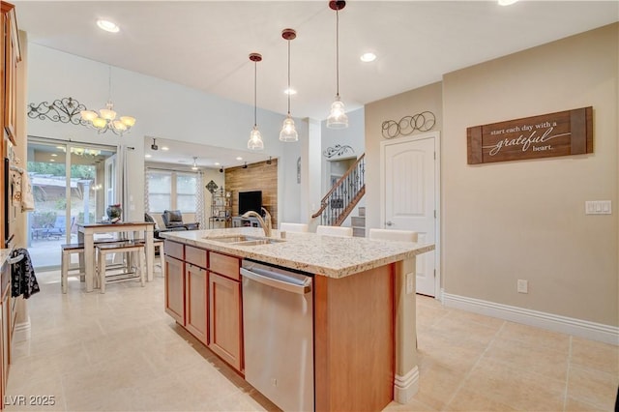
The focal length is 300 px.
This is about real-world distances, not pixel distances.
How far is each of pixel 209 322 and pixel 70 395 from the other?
34.0 inches

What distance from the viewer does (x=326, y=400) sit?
1335 mm

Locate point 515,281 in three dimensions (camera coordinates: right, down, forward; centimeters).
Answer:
(204, 75, 293)

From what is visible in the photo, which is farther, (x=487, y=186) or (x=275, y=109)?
(x=275, y=109)

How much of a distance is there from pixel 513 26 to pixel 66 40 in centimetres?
394

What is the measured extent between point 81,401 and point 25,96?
2.54 m

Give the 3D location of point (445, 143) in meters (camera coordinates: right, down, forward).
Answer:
(1.57, -0.72, 3.41)

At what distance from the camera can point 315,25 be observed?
97.7 inches

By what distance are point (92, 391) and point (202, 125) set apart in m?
6.03

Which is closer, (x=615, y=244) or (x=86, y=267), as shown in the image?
(x=615, y=244)

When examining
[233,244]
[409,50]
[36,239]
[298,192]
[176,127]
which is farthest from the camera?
[298,192]

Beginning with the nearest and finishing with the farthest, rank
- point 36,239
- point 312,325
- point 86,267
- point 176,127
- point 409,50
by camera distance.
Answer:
point 312,325 → point 409,50 → point 86,267 → point 36,239 → point 176,127

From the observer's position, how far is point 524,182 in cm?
286

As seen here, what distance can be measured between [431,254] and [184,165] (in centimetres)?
918

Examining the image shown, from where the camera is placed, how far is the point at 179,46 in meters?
2.80

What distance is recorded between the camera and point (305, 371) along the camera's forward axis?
4.65ft

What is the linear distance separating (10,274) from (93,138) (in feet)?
14.9

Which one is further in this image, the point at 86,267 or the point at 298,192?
the point at 298,192

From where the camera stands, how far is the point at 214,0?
2174mm

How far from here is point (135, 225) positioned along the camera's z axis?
14.0 feet

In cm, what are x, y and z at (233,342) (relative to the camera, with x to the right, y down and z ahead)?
(-49, 88, 190)

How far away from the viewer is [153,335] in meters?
2.62

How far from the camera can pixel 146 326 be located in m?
2.81
